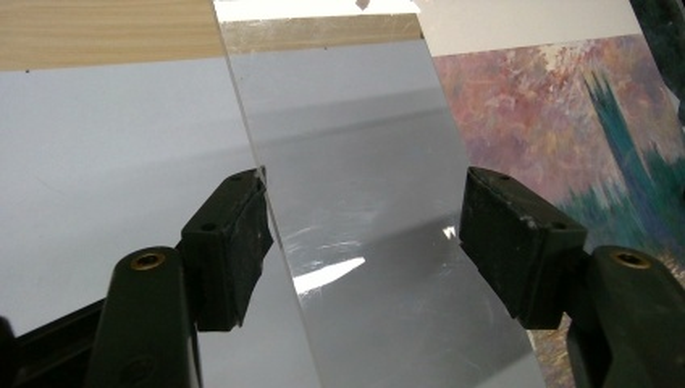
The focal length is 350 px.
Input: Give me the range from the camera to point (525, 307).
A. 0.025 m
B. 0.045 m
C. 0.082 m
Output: C
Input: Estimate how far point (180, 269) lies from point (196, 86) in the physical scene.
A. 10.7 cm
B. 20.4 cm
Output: B
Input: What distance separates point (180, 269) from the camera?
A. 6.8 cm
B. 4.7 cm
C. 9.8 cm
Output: A
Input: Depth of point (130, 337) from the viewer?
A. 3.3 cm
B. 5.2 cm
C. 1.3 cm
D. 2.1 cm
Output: B
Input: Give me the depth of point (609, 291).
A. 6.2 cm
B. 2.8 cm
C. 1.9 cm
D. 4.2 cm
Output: A
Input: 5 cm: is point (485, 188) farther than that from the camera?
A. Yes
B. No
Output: A
